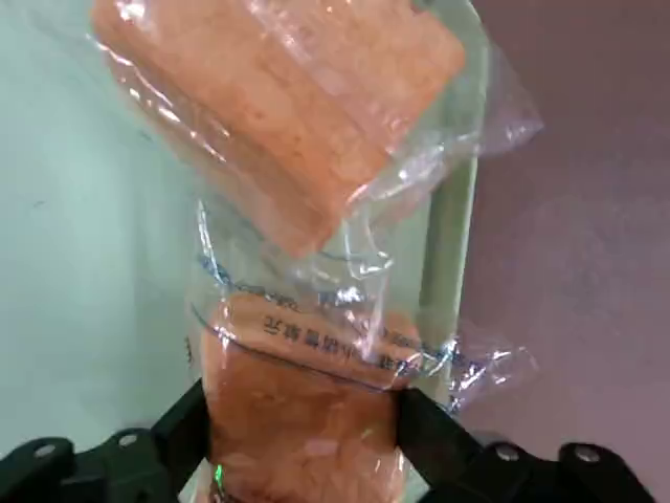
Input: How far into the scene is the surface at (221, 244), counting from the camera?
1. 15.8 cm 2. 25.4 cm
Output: 1.
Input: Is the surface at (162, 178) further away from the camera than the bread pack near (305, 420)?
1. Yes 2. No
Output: 1.
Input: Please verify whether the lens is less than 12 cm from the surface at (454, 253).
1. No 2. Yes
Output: 1.
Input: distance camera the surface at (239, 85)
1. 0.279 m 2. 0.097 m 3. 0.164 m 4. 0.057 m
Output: 2.
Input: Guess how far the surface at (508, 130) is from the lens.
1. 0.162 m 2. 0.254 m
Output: 1.
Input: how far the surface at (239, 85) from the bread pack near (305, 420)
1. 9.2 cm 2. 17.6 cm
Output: 1.
